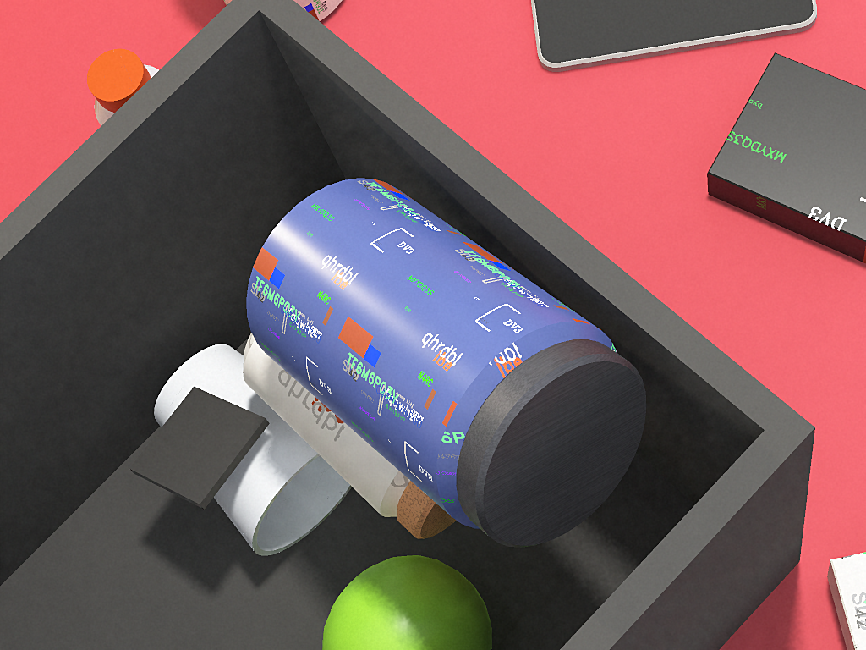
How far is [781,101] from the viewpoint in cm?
87.3

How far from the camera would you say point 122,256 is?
2.505 feet

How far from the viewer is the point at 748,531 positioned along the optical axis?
2.152 feet

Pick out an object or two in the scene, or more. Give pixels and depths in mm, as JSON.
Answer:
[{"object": "jar", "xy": [446, 361], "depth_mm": 609}]

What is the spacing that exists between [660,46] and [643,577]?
1.293ft

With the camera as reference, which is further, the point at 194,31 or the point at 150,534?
the point at 194,31

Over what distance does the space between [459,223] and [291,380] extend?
102mm

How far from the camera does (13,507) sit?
2.750 feet

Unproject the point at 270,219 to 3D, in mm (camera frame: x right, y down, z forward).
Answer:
(-80, -52, 840)

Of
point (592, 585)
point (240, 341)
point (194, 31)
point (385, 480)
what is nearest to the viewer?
point (385, 480)

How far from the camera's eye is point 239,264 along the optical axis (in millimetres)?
847

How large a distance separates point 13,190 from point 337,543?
28.4 centimetres

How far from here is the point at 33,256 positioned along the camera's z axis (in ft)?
2.339

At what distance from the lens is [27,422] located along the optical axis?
796 mm

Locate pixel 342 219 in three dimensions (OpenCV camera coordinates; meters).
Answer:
(-0.036, -0.041, 0.671)

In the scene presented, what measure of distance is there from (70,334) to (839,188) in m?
0.380

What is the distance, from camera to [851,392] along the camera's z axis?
84.3cm

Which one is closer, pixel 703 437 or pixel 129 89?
pixel 703 437
